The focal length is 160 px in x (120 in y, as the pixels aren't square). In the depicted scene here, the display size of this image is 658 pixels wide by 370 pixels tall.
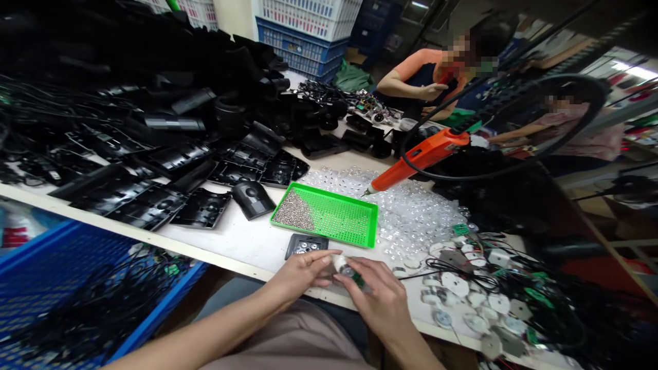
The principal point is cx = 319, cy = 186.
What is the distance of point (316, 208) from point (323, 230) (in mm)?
75

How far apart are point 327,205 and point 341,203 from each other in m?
0.043

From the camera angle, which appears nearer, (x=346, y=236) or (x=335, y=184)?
(x=346, y=236)

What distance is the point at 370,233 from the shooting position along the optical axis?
1.320ft

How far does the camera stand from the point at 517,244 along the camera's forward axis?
0.529m

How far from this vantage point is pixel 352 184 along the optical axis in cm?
48.4

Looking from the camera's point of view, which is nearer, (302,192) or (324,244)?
(324,244)

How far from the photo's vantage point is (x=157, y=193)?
1.147 ft

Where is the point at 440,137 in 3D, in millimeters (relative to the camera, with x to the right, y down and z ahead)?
(131, -71, 177)

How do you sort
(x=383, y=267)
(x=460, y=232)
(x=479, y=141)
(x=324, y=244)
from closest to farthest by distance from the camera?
(x=383, y=267) → (x=324, y=244) → (x=460, y=232) → (x=479, y=141)

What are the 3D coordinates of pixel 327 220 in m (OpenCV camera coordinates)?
(0.019, 0.111, 0.406)

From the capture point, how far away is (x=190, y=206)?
342 millimetres

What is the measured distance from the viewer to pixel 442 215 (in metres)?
0.465

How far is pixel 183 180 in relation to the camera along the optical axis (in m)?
0.347

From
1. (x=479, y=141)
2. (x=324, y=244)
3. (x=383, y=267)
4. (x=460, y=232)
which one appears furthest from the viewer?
(x=479, y=141)

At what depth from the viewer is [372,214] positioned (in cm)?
44.6

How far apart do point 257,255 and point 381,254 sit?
289 millimetres

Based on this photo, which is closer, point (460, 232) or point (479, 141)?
point (460, 232)

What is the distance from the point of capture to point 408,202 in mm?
478

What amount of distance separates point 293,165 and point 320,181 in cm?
9.9

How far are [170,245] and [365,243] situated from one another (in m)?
0.405

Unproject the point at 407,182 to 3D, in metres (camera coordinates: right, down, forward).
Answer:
(0.307, -0.021, 0.574)

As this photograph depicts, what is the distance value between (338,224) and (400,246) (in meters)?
0.174
